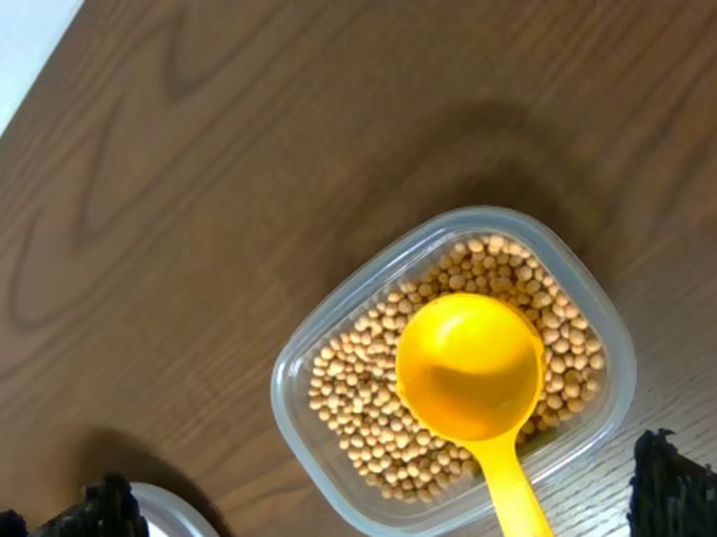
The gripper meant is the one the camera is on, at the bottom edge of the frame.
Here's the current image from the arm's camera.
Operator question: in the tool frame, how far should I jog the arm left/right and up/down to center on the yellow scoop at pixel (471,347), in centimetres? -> 4.5 to the right, 4.7 down
